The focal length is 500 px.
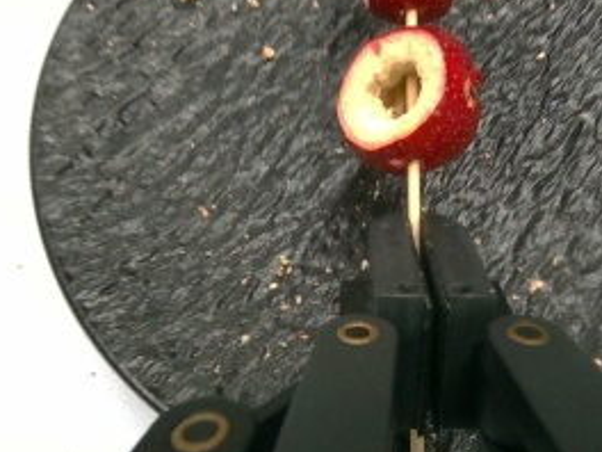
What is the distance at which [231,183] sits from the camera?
5.50 inches

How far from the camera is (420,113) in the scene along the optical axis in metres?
0.089

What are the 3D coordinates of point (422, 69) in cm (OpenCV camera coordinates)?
(2.3, -2.9, 9.0)

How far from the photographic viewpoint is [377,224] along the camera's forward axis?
0.099 meters

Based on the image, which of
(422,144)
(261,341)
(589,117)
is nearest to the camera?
(422,144)

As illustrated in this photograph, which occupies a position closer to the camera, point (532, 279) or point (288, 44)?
point (532, 279)

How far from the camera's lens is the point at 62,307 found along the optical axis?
0.144 meters

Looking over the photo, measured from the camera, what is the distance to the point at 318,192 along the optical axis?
0.140m

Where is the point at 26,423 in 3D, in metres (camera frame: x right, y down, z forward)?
(-0.069, 0.050, 0.134)

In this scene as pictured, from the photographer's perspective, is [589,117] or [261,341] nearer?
[261,341]

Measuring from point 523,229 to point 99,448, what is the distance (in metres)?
0.125

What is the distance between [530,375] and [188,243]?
0.306ft

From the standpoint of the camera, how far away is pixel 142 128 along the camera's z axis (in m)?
0.143

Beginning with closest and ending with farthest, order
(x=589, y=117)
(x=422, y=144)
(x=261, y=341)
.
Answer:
1. (x=422, y=144)
2. (x=261, y=341)
3. (x=589, y=117)

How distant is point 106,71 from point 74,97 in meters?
0.012

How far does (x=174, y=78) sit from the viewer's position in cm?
15.0

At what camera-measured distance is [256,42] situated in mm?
157

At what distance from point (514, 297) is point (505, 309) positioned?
5.0 centimetres

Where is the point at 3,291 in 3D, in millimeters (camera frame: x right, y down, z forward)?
(-82, 18, 147)

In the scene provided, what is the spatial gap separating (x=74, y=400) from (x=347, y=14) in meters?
0.138

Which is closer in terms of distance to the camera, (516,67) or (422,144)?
(422,144)

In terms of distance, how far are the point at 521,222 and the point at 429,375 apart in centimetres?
7.0

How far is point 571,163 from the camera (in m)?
0.137
